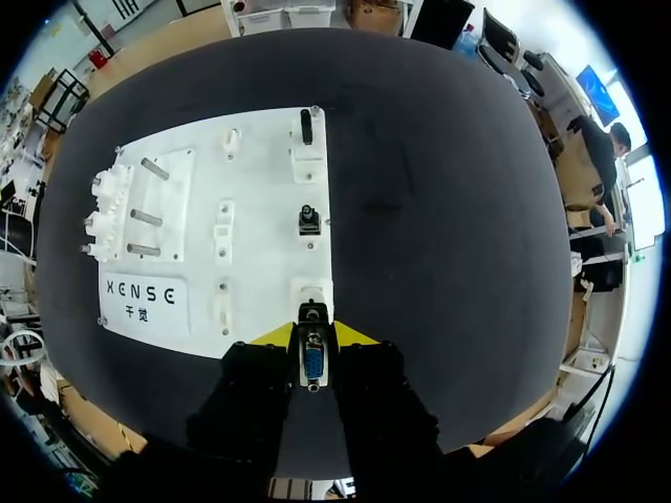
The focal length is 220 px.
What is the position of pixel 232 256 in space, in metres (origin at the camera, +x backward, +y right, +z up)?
(-0.184, -0.080, -0.010)

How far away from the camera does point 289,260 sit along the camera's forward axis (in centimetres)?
18.5

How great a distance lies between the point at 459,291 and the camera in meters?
0.195

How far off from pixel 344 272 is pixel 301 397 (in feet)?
0.428

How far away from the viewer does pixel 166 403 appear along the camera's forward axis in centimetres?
16.4

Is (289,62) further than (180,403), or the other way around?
(289,62)

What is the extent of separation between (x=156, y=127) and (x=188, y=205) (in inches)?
6.14

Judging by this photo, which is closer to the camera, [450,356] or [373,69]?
[450,356]

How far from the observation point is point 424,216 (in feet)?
0.665

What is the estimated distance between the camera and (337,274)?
7.61 inches

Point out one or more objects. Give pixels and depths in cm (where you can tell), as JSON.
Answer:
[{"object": "multi-pin plug", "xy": [311, 361], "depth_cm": 9.8}, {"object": "white socket block", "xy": [311, 292]}, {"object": "dark connector", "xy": [307, 218], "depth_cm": 16.5}]

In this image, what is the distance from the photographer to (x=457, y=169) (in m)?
0.211

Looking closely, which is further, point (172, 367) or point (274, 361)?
point (172, 367)

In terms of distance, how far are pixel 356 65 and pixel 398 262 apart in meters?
0.264

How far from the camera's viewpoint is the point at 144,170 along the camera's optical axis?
7.53 inches

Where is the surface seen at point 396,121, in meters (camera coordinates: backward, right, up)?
(-0.216, 0.084, 0.142)

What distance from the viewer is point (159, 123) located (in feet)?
0.682

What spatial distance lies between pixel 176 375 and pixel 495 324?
1.205 ft
